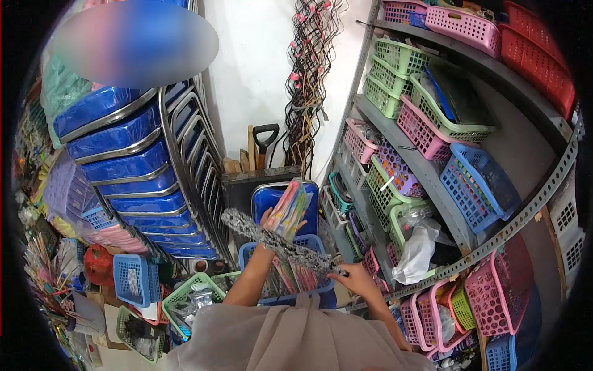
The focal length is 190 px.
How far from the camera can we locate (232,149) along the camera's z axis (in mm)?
1151

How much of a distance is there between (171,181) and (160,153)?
113 mm

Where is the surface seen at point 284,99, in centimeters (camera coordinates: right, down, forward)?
(-8.9, -45.3, 94.8)

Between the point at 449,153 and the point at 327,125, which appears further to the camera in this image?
the point at 327,125

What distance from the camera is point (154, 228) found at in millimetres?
618

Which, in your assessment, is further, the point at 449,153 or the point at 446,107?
the point at 449,153

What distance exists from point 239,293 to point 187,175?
37.5 cm

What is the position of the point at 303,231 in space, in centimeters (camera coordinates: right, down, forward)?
(1.3, 26.0, 101.0)

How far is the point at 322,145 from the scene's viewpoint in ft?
4.197

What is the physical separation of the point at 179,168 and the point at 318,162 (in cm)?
103.6

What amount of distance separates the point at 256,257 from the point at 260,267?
0.093 ft

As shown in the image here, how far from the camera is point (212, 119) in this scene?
93.9 cm

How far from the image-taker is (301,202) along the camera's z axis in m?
0.595

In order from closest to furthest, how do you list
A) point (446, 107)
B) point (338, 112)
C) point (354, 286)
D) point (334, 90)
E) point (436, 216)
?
point (354, 286) < point (446, 107) < point (436, 216) < point (334, 90) < point (338, 112)

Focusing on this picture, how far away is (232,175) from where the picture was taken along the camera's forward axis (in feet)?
3.421

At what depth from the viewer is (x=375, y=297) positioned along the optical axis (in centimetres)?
38.0

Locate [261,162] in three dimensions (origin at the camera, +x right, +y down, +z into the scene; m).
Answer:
(-0.213, -0.118, 1.020)

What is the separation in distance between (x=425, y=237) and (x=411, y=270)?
0.126 meters

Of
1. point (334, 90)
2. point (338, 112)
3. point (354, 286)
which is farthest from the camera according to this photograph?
point (338, 112)

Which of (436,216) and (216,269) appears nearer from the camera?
(436,216)

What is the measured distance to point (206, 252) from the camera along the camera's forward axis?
914mm

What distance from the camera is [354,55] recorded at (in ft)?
2.620

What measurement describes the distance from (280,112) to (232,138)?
1.147 ft
